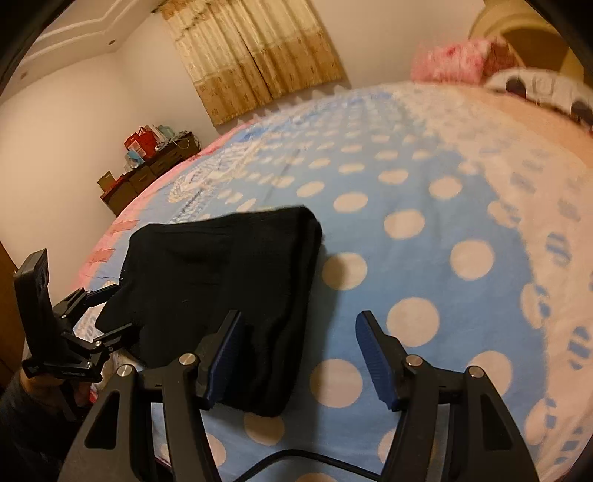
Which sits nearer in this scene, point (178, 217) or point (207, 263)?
point (207, 263)

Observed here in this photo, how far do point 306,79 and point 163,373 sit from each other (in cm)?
233.3

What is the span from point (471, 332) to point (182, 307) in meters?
0.192

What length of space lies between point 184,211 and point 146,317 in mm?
284

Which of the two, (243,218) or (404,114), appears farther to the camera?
(404,114)

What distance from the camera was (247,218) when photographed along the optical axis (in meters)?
0.165

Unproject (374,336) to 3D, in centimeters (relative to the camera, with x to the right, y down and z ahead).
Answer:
(3.3, 3.5, 9.0)

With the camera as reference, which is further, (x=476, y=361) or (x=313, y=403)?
(x=313, y=403)

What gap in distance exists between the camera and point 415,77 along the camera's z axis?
809 mm

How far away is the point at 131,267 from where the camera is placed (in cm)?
22.2

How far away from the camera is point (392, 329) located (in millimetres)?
116

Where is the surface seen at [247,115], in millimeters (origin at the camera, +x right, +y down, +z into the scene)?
(-548, -1498, 2074)

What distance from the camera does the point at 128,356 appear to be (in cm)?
18.3

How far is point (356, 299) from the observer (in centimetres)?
13.6

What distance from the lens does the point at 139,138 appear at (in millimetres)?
1860

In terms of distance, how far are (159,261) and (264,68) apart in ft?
7.513

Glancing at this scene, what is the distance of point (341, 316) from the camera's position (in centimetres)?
13.4

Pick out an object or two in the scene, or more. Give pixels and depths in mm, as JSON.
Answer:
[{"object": "pants", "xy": [222, 281], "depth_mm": 148}]
